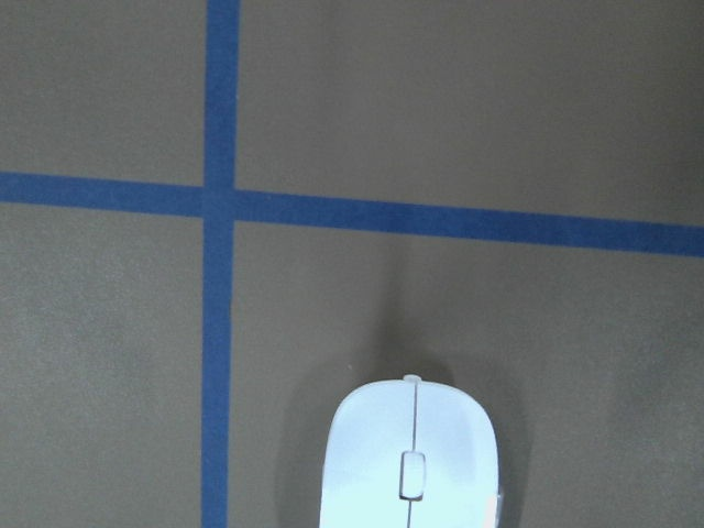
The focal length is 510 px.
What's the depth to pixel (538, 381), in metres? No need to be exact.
Approximately 0.19 metres.
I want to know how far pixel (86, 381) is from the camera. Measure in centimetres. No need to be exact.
Looks like 20 centimetres.
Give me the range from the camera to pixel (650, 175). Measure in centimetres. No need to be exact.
Around 17 centimetres.
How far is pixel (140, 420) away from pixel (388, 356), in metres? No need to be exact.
That's roughly 0.10 metres.
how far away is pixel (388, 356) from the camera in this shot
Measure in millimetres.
188 millimetres or so.
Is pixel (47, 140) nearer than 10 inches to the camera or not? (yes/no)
yes
